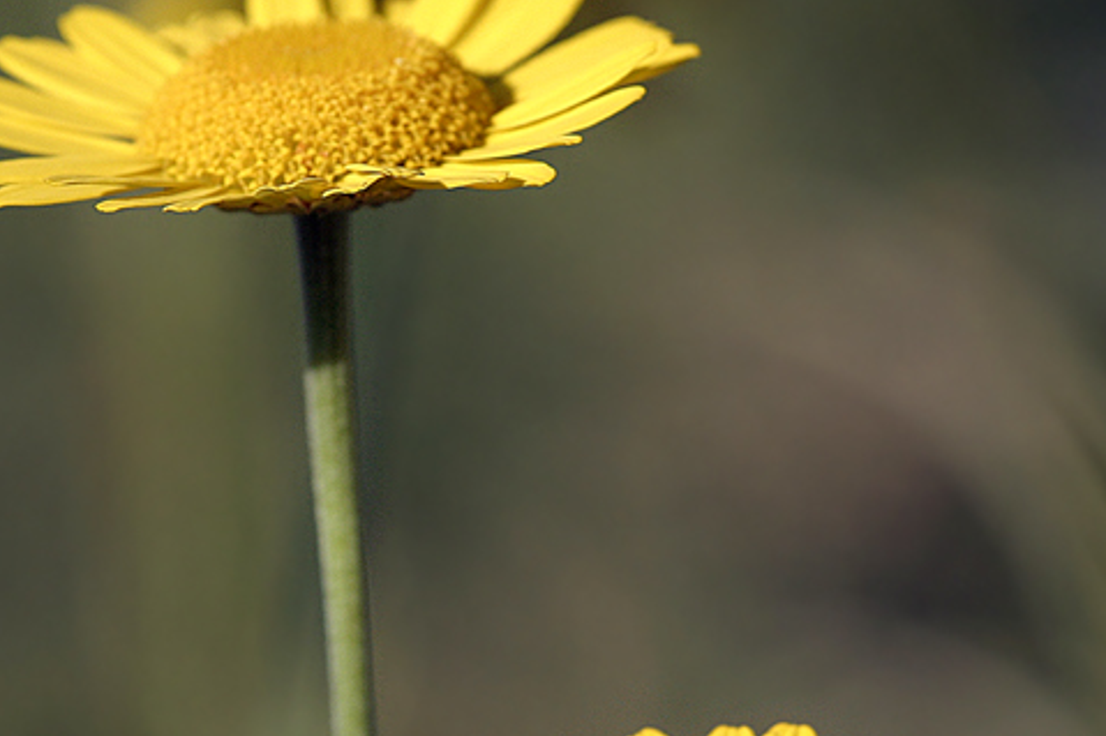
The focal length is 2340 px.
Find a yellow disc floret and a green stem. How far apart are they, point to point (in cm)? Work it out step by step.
Yellow disc floret: at (315, 107), depth ≈ 10.8 cm
Green stem: at (342, 635), depth ≈ 10.4 cm
Gap across the image ≈ 2.4 cm
Depth gap = 10.8 - 10.4 = 0.4 cm
Distance = √(gap across the image² + depth gap²) = √(2.4² + 0.4²) = 2.4 cm
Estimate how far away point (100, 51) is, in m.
0.120
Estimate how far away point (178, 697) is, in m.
0.188
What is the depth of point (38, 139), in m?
0.113
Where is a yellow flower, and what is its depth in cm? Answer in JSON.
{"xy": [305, 91], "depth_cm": 10.9}
